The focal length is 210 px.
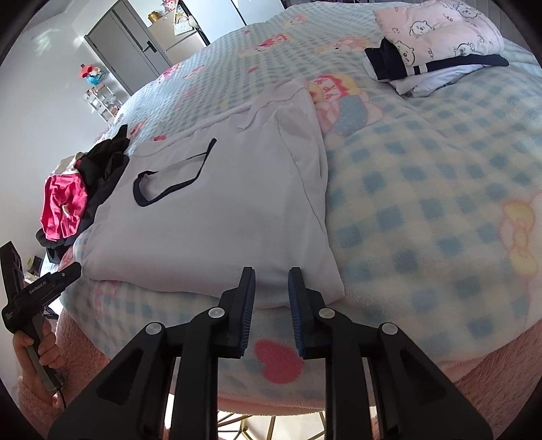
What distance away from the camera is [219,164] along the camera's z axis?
0.652ft

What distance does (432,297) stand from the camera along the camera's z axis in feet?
0.266

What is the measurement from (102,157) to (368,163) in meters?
0.623

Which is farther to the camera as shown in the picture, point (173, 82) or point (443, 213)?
point (173, 82)

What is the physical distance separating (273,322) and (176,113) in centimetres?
55.5

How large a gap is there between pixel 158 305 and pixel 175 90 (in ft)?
2.575

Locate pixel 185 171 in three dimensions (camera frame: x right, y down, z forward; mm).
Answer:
(-114, -66, 258)

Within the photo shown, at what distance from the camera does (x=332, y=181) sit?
0.149 metres

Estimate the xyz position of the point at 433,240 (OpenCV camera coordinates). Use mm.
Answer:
(94, 11, 92)

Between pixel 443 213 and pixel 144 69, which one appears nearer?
pixel 443 213

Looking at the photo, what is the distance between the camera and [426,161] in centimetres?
11.3

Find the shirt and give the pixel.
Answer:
(217, 217)

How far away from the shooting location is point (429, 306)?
0.265ft

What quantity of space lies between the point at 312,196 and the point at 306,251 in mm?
40

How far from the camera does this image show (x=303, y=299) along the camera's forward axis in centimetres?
8.8

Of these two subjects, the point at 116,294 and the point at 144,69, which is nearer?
the point at 116,294

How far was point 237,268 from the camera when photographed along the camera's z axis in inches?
5.39

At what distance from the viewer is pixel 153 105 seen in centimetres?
69.2
